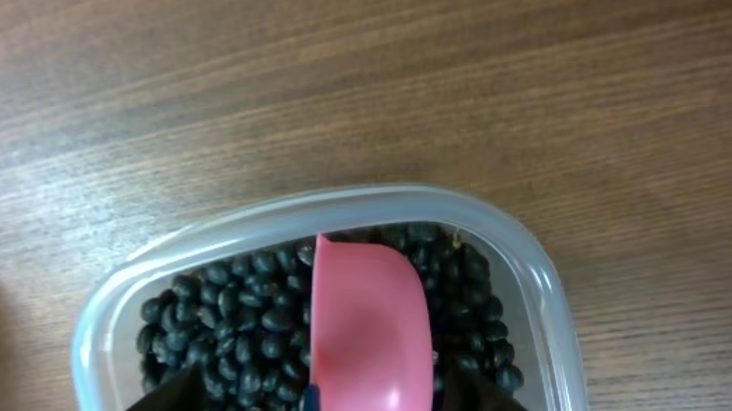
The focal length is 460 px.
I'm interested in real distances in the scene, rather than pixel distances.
Between the spot at (58, 410) and the spot at (328, 83), the distance is 22.5 cm.
Relative to the camera, the spot at (58, 410) sits at a depth of 22.9 cm.
The direct distance between the spot at (86, 342) and the spot at (509, 66) works out to 19.3 cm.
